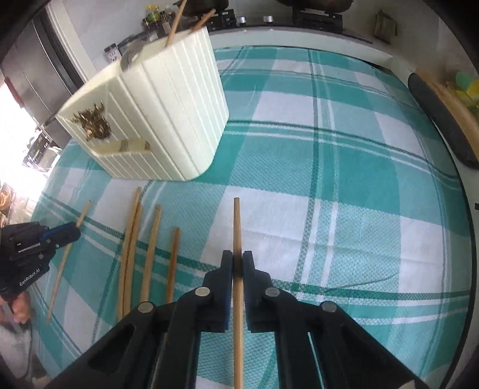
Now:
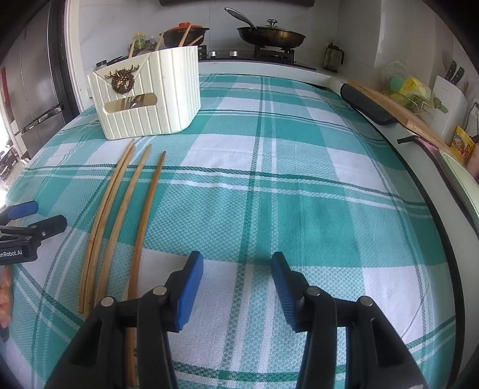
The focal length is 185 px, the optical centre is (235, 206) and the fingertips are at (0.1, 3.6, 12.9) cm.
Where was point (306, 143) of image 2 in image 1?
[377, 211]
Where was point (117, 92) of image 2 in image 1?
[95, 137]
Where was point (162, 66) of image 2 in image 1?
[136, 100]
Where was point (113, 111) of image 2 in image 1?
[103, 153]
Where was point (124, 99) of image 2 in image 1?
[108, 144]
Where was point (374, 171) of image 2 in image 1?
[440, 256]
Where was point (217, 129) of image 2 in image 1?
[253, 176]
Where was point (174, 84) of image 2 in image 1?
[167, 117]
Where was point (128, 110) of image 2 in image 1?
[120, 155]
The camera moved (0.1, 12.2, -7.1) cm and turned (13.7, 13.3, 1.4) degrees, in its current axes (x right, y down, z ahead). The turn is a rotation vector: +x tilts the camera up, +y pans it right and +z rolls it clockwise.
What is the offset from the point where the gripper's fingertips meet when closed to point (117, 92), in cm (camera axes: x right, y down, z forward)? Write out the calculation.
Same point in image 1: (95, 137)
Lens distortion: too large to triangulate
Depth by eye ≈ 17.6 cm
Right of the camera ≈ -16.2 cm
Down from the camera ≈ -15.6 cm
From the fingertips = (right, down, depth) - fingertips = (-16.2, -15.6, 17.6) - (0.1, 3.6, 12.9) = (-16.3, -19.2, 4.7) cm
Is that point where the fingertips would close? no
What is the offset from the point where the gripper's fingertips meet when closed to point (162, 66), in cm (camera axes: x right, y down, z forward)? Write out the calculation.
Same point in image 1: (136, 100)
Lens distortion: too large to triangulate
Depth by eye ≈ 16.0 cm
Right of the camera ≈ -8.9 cm
Down from the camera ≈ -16.8 cm
From the fingertips = (right, down, depth) - fingertips = (-8.9, -16.8, 16.0) - (0.1, 3.6, 12.9) = (-9.0, -20.4, 3.1) cm
Is that point where the fingertips would close? no
